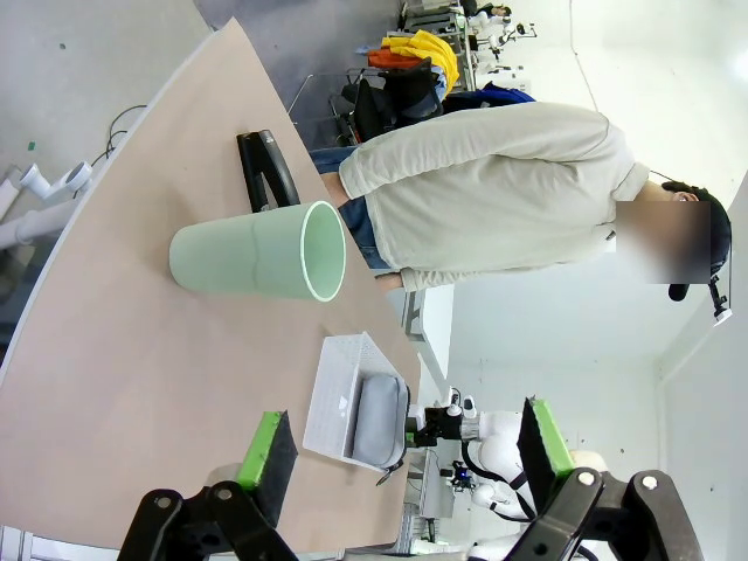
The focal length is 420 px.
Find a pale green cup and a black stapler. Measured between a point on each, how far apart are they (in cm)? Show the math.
Pale green cup: pixel (284, 251), depth: about 32.5 cm
Black stapler: pixel (261, 154), depth: about 47.8 cm
Difference in the image plane: about 15.6 cm
Depth difference = 47.8 - 32.5 = 15.3 cm
Straight-line distance = sqrt(difference in the image plane^2 + depth difference^2) = sqrt(15.6^2 + 15.3^2) = 21.9 cm
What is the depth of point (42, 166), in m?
0.913
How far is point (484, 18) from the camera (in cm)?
451.9
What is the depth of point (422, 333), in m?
1.572
